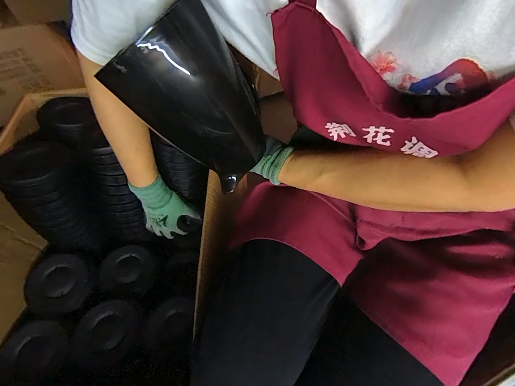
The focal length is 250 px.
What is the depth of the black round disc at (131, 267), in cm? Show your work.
Endpoints: (99, 270), (156, 270)
Real size ≈ 12.4 cm
Apparent size = 156 - 99 = 57 px
Depth = focal length × real size / apparent size = 250 × 12.4 / 57 = 54.4 cm
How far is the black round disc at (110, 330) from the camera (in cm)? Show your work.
Endpoints: (73, 334), (138, 334)
Real size ≈ 11.9 cm
Apparent size = 138 - 73 = 65 px
Depth = focal length × real size / apparent size = 250 × 11.9 / 65 = 45.8 cm
